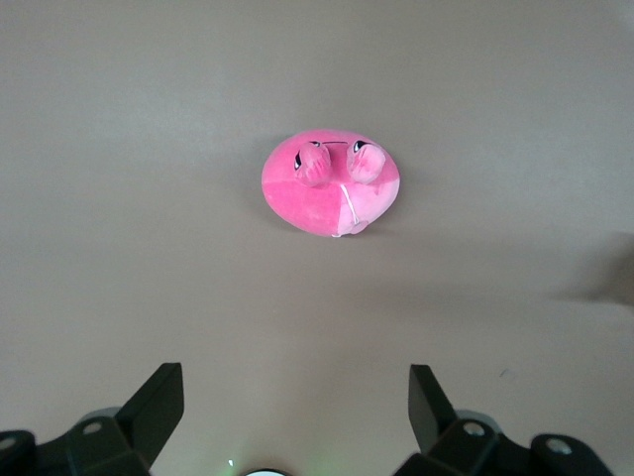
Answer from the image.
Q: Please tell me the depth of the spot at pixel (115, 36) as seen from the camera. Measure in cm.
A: 58.0
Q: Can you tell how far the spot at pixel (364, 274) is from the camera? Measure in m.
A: 0.636
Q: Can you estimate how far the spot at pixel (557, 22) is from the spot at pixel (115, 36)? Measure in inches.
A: 26.2
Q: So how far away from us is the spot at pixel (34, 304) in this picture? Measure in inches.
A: 25.7
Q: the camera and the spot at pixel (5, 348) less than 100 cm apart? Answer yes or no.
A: Yes.
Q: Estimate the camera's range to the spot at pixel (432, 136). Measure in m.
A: 0.597
